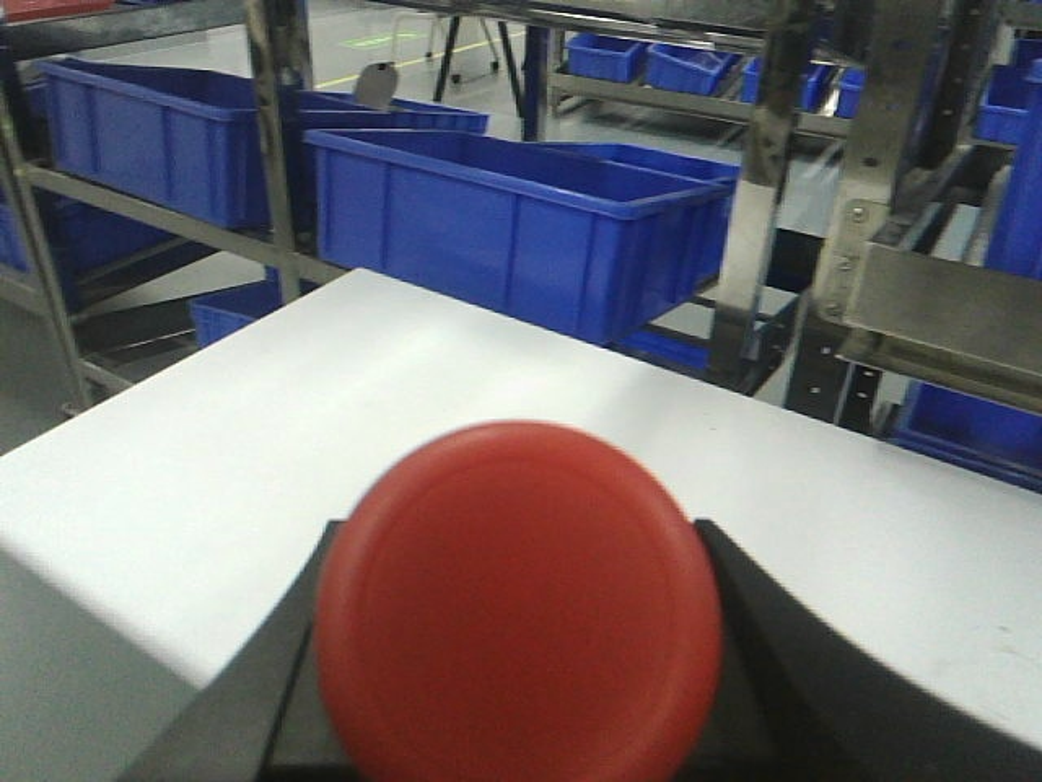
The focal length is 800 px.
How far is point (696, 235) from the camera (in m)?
1.056
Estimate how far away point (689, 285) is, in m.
1.109
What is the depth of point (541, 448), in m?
0.088
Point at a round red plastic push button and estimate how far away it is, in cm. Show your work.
Position in the image: (518, 615)
Endpoints: (319, 601), (717, 601)
Size in the image = 717 − 319 = 398 px
Physical size ≈ 4.1 cm
Depth = focal length × physical size ÷ size in the image = 800 × 4.1 ÷ 398 = 8.2 cm
